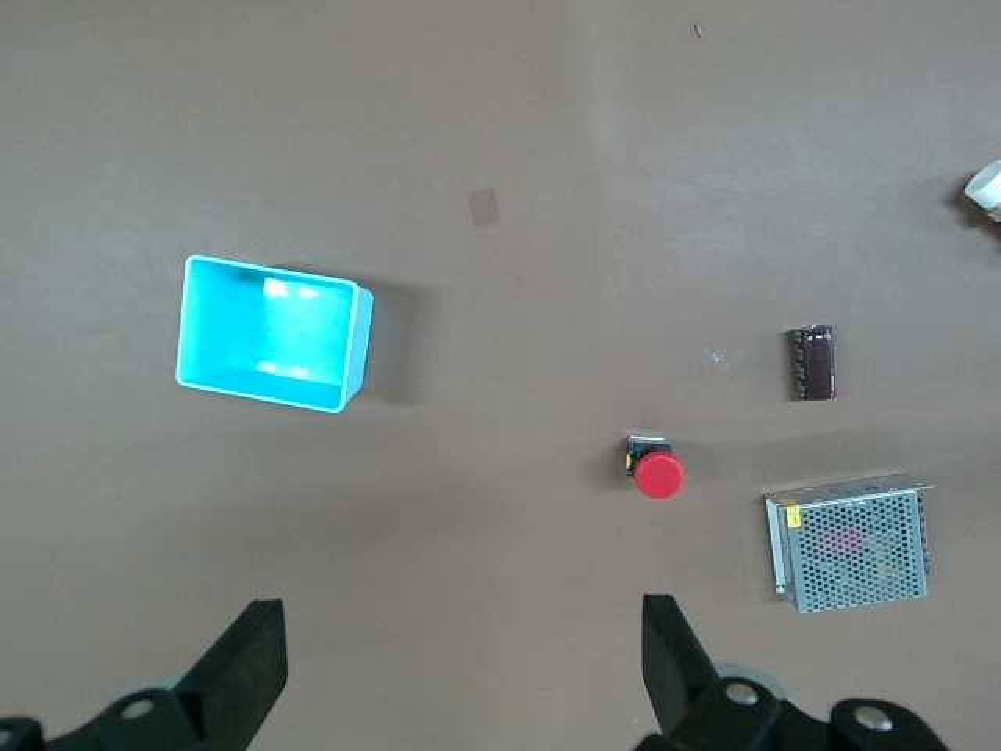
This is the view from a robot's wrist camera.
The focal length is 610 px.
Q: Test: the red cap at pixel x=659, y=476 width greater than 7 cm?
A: No
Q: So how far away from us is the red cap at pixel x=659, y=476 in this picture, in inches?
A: 18.8
